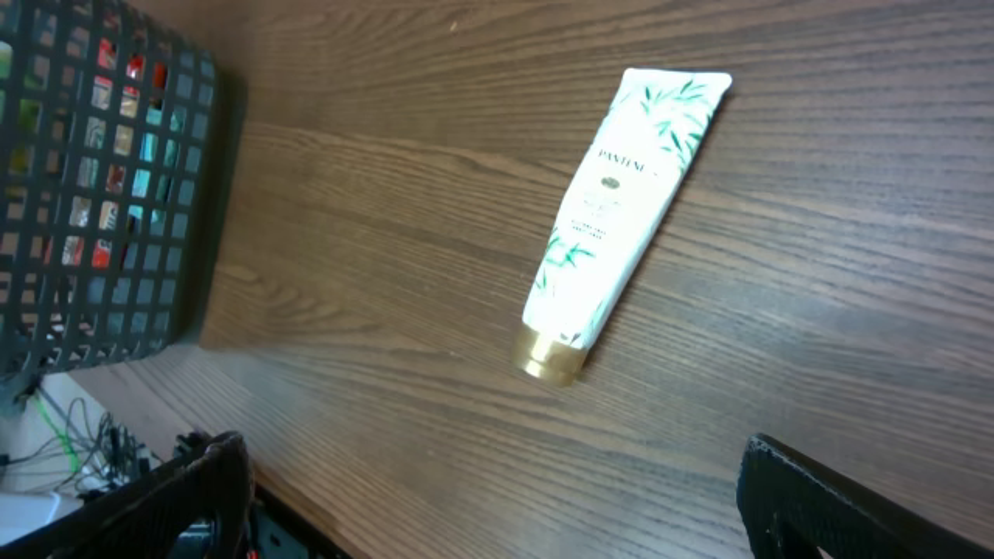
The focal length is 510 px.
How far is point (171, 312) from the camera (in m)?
0.552
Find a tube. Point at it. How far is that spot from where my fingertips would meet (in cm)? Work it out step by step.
Where the fingertips would meet: at (491, 462), depth: about 9.5 cm
Tube: at (654, 126), depth: about 31.3 cm
Ahead = object depth - fingertip depth = 31.3 - 9.5 = 21.8 cm
Right of the fingertips: about 10.1 cm
Down from the fingertips: about -12.9 cm
Distance = sqrt(ahead^2 + right^2 + down^2) = sqrt(21.8^2 + 10.1^2 + (-12.9)^2) = 27.3 cm
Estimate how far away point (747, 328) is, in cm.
29.8
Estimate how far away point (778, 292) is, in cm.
29.1
